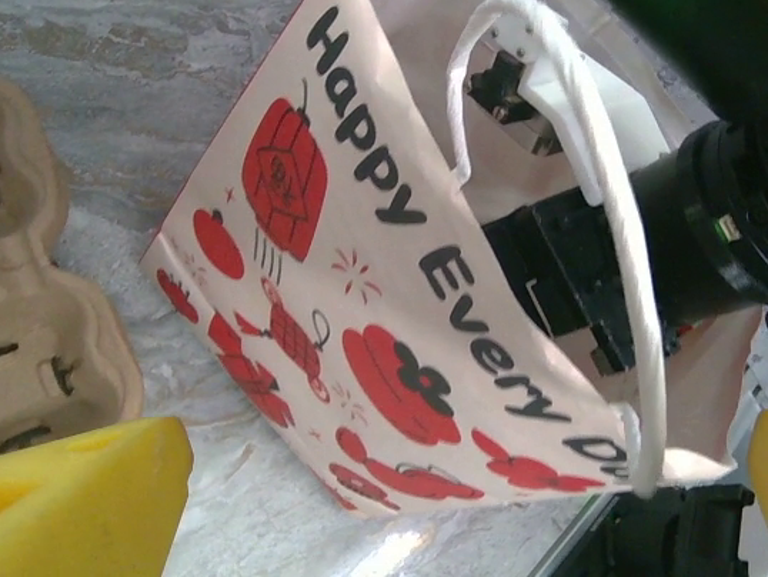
If the hand keeps moving straight where it points, how far until the fingertips are level with the bag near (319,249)? Round it. 10 centimetres
Say whether the arm needs to shift left or right to align with the bag. left
